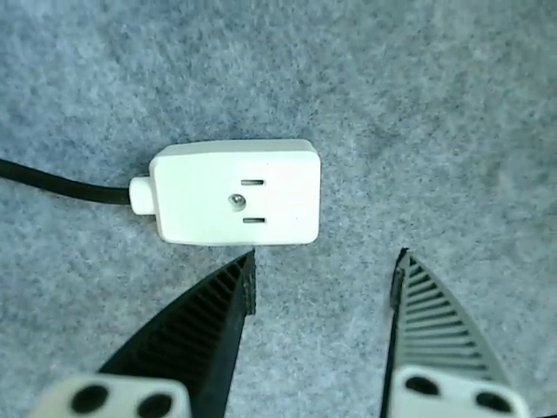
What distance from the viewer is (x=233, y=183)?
11.5 centimetres

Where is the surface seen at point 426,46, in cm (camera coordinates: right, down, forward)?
(4.6, -5.1, 12.3)

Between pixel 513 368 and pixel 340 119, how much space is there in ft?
0.443

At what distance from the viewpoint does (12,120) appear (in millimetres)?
123

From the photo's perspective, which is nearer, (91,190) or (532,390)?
(91,190)

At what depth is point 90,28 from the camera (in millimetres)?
116

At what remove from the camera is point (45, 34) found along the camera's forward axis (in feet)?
0.379

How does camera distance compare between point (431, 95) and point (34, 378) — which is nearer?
point (431, 95)

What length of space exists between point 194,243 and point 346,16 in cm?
8.3

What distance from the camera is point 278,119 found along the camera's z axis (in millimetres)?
128

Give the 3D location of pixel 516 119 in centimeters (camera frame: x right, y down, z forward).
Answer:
(8.0, -3.0, 13.3)

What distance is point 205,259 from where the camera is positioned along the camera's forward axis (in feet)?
0.473

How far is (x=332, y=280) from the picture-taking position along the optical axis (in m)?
0.150

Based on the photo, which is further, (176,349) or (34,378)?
(34,378)

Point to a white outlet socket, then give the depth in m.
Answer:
(233, 192), 0.116 m

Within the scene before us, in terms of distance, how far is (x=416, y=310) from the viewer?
0.095 metres

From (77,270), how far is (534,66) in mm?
171
